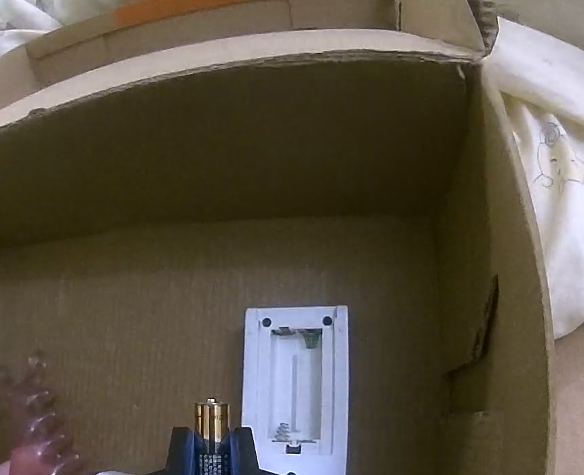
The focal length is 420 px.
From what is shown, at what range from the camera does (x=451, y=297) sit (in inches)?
6.62

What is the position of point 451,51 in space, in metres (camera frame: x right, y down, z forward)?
(0.055, -0.065, 0.125)

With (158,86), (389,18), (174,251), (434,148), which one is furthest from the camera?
(389,18)

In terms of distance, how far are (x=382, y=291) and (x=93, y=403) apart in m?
0.158

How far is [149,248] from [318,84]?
5.38 inches

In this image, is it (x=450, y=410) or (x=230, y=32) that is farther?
(x=230, y=32)

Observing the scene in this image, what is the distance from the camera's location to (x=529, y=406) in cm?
8.6

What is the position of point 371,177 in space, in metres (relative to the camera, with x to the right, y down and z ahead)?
(0.035, -0.027, 0.181)

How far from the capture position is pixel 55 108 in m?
0.135

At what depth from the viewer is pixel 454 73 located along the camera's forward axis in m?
0.122

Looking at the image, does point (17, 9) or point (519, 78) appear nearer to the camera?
point (519, 78)

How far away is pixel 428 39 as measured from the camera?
15.8 cm

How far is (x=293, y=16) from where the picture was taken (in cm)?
27.3

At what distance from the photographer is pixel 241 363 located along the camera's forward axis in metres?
0.188

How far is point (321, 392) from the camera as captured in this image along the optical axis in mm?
161

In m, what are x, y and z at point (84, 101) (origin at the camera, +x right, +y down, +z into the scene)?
(-0.071, -0.053, 0.134)

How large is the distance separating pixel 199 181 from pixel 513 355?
0.145 meters

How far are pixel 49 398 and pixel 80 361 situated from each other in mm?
29

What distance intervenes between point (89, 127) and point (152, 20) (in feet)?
0.600

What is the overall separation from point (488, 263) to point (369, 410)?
0.086 metres

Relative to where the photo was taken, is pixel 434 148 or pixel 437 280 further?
pixel 437 280

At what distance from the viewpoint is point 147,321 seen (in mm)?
204

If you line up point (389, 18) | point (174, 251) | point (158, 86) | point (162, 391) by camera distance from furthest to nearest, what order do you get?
point (389, 18), point (174, 251), point (162, 391), point (158, 86)
